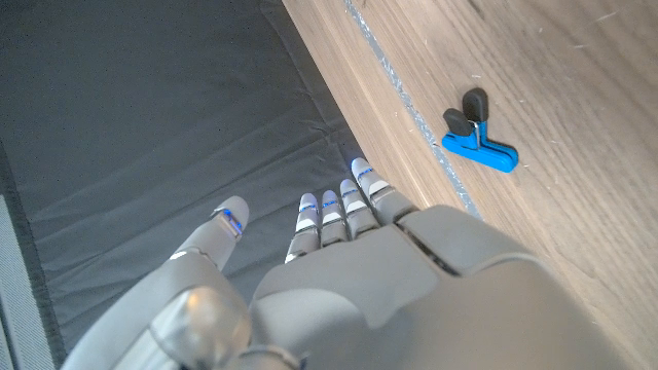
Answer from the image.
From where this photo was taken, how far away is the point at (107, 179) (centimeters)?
Maybe 59.2 centimeters.
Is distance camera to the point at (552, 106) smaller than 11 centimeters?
no
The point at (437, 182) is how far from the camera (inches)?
Approximately 12.8 inches.
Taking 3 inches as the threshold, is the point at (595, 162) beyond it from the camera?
yes
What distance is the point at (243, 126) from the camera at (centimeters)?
Roughly 59.8 centimeters.
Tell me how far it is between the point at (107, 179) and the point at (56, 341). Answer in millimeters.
My estimate is 366 millimeters.
